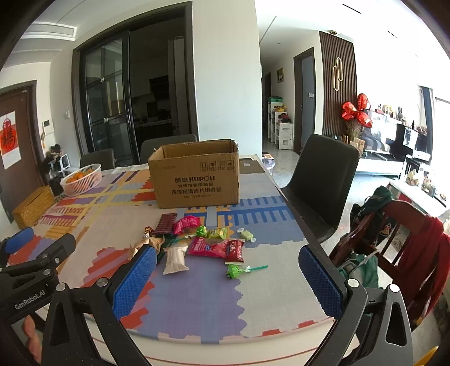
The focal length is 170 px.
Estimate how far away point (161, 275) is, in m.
0.28
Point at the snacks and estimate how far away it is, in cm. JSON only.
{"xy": [214, 247], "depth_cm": 32.4}
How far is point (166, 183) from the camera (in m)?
0.44
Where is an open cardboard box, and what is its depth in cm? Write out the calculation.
Pixel: (197, 180)
Endpoints: (150, 176), (239, 171)
Size in the image = sqrt((239 - 150)^2 + (176 - 171)^2) = 89 px
Real size ≈ 23.2 cm
Depth = focal length * real size / size in the image = 170 * 23.2 / 89 = 44.3 cm
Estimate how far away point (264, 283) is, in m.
0.27
